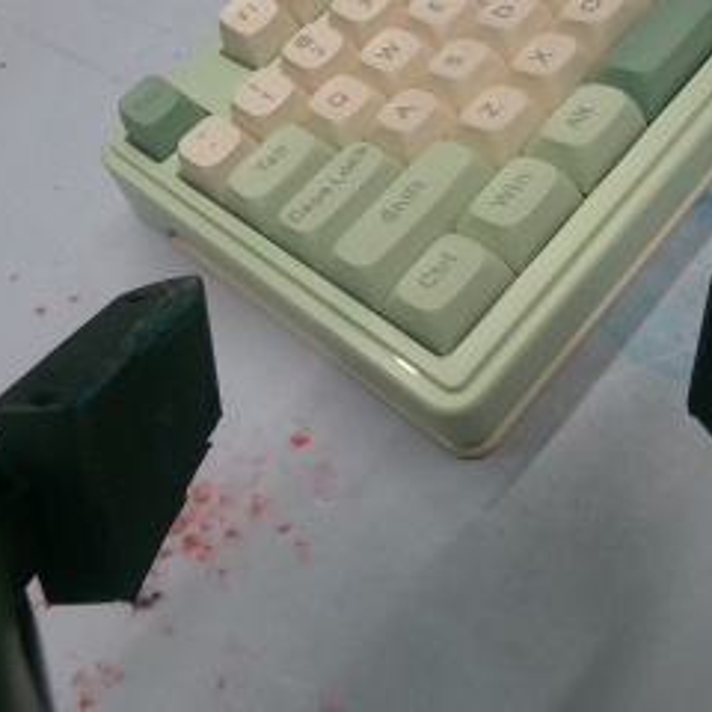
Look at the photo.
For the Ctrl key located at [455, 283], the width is 22 mm.
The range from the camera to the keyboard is 142 mm.
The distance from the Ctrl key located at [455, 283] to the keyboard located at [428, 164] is 33 mm.
